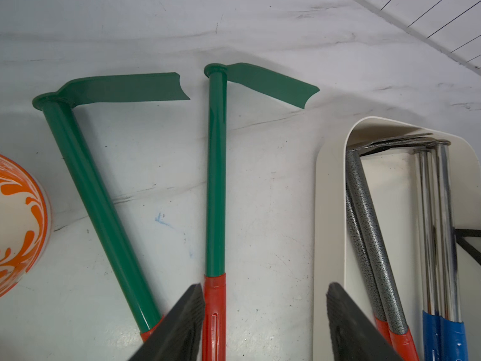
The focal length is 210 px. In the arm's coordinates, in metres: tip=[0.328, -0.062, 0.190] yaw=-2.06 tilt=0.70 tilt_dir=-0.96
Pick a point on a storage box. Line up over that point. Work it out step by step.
Storage box: at (330, 194)
Going straight down, the gripper lands at: (207, 240)
Offset right in the image ≈ 0.142 m
Offset up in the image ≈ 0.047 m
Image right, in the arm's axes = (cos(yaw), sin(yaw)) = (cos(-2.06), sin(-2.06)) = (-0.470, -0.883)
Image up, in the arm's axes = (-sin(yaw), cos(yaw)) = (0.883, -0.470)
Move = offset right * image right + offset up * image up = 0.142 * (-0.470, -0.883) + 0.047 * (0.883, -0.470) = (-0.025, -0.147) m
Goal = tip + move = (0.328, -0.062) + (-0.025, -0.147) = (0.303, -0.209) m
Length of the move = sqrt((-0.025)^2 + (-0.147)^2) = 0.149 m
Already lined up (within 0.02 m)? 0.149 >= 0.02, so no
